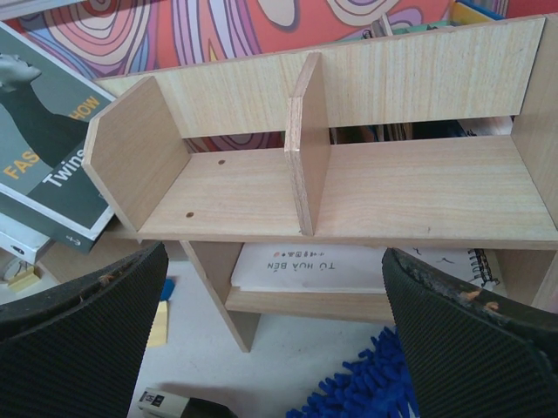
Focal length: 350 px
Q: Estimate the distance between the camera and the spot at pixel (17, 292). Report lengths in inches. Digits only.
A: 27.7
Q: Is the spot at pixel (468, 14) at a shallower depth than the spot at pixel (481, 378)? (Y/N)
A: N
Q: Please identify which of the spot at pixel (501, 13) and the spot at pixel (329, 192) is nearest the camera.
A: spot at pixel (329, 192)
